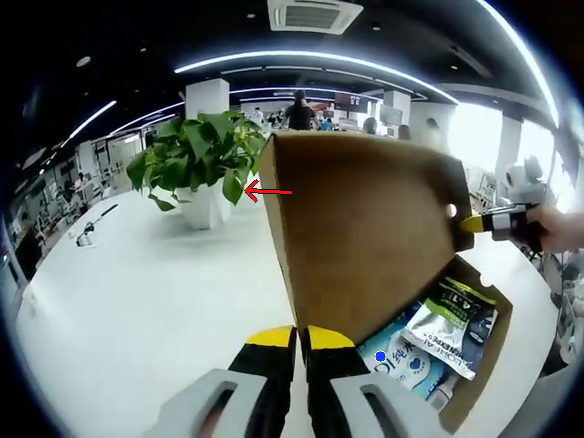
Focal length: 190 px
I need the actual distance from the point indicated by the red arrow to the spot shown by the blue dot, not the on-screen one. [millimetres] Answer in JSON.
{"result_mm": 665}
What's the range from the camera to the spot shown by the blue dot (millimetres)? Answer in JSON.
{"result_mm": 175}
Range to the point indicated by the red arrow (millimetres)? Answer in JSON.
{"result_mm": 685}
